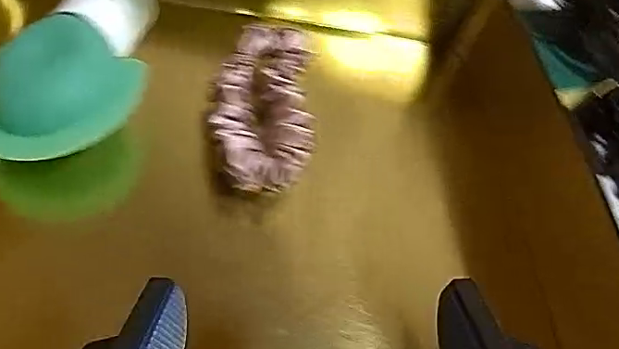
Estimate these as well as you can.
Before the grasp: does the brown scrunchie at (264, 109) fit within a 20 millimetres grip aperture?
no

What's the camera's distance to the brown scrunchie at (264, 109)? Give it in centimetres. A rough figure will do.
23 centimetres

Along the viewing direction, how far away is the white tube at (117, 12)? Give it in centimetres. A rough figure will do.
22 centimetres

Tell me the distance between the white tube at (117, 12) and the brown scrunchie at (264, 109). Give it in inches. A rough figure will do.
3 inches

